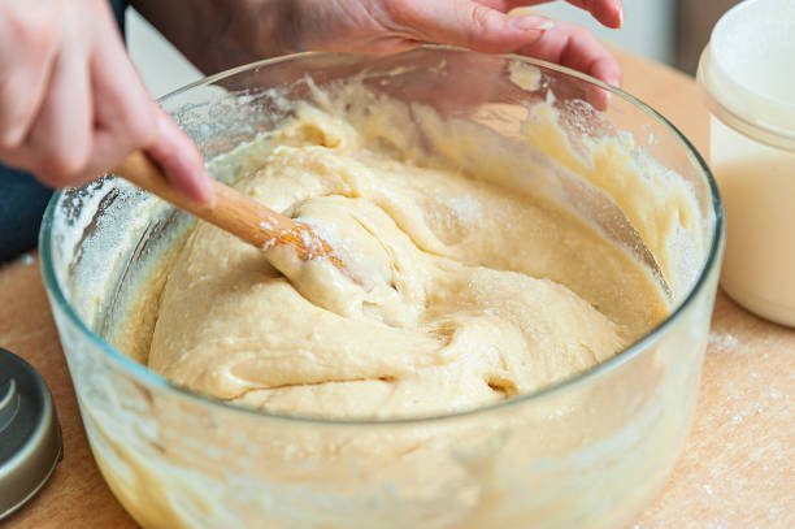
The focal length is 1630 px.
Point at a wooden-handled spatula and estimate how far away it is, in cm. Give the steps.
Pixel: (233, 213)
Opposite edges: (118, 167), (342, 263)
Span in the image = √((342 − 118)² + (263 − 167)²) = 244 px
Real span ≈ 9.8 cm
Depth = focal length × real span ÷ span in the image = 1630 × 9.8 ÷ 244 = 65.5 cm
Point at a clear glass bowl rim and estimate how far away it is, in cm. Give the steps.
Pixel: (418, 420)
Opposite edges: (70, 316), (720, 243)
Span in the image = √((720 − 70)² + (316 − 243)²) = 654 px
Real span ≈ 23.0 cm
Depth = focal length × real span ÷ span in the image = 1630 × 23.0 ÷ 654 = 57.3 cm
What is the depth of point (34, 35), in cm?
51.8
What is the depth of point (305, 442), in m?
0.556
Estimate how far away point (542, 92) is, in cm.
76.3
